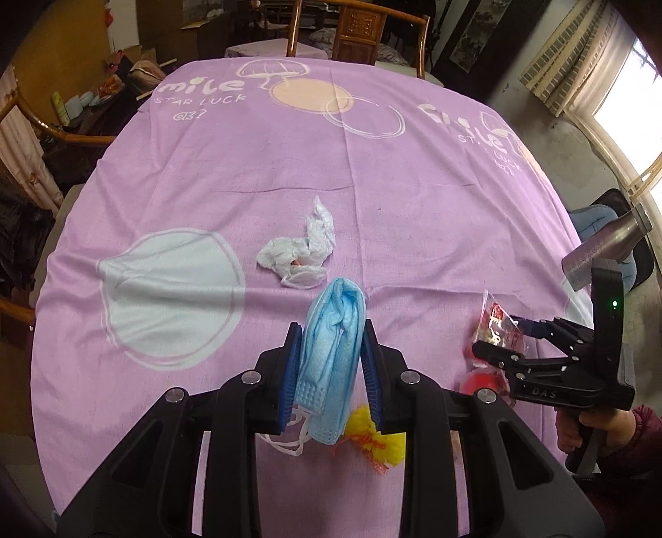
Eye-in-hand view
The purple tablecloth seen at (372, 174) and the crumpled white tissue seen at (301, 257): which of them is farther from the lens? The purple tablecloth is the more distant one.
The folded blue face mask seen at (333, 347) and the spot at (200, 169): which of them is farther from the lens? The spot at (200, 169) is the more distant one.
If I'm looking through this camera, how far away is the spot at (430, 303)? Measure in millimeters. Close to 231 millimeters.
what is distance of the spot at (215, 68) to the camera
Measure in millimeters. It's roughly 411 millimeters from the lens.
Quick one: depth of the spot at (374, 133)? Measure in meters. The depth is 0.354 meters.
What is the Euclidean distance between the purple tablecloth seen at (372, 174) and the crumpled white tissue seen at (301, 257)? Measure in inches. Close to 6.6 inches.
